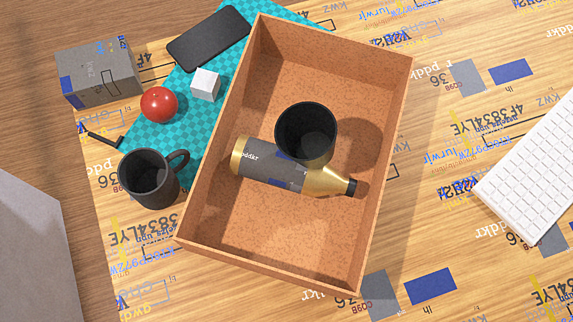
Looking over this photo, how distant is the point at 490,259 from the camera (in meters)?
0.764

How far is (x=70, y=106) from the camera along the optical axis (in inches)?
61.94

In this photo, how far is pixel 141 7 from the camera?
170.6 cm

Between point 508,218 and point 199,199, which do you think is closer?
point 199,199

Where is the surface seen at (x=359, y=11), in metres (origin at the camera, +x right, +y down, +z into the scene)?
(0.140, -0.287, 0.903)

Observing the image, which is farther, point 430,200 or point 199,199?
point 430,200

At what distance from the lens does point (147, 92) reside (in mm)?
772

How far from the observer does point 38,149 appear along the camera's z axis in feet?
4.993

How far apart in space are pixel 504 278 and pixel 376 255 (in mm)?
209

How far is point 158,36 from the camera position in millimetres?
1671

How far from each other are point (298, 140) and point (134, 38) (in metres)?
1.159

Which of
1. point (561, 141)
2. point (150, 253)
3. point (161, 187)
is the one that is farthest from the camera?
point (561, 141)

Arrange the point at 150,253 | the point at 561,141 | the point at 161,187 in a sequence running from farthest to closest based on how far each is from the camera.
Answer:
the point at 561,141
the point at 150,253
the point at 161,187

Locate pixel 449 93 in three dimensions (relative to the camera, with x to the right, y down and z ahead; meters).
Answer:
(0.297, -0.123, 0.855)

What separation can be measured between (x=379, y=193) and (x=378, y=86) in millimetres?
257

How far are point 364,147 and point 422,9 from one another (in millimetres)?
316

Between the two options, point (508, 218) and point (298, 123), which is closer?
point (298, 123)

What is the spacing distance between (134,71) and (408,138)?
0.483 m

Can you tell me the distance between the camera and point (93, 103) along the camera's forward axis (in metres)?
0.807

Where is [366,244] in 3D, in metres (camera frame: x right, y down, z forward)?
(0.111, 0.116, 0.653)

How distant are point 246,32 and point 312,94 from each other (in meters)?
0.171

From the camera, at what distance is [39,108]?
1.566 metres

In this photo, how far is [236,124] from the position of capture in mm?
814
